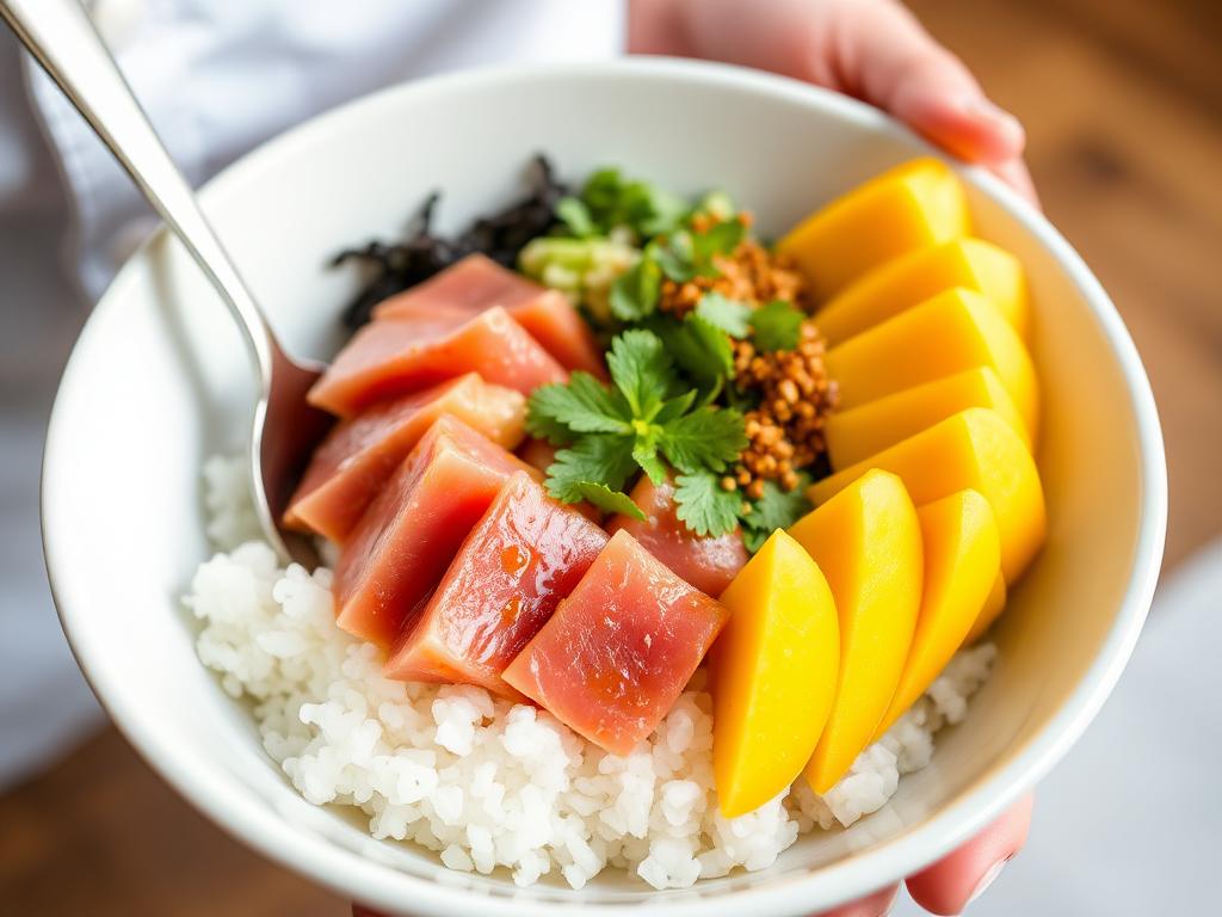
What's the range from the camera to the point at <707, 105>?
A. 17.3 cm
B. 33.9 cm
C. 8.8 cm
B. 33.9 cm
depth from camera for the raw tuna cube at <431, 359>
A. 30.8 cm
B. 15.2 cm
A. 30.8 cm
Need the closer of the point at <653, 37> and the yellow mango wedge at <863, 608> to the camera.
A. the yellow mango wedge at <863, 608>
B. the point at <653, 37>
A. the yellow mango wedge at <863, 608>
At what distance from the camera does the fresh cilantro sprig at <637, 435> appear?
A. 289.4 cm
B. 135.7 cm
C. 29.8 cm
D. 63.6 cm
C. 29.8 cm
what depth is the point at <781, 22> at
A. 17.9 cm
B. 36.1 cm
B. 36.1 cm
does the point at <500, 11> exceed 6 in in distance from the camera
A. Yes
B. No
A. Yes
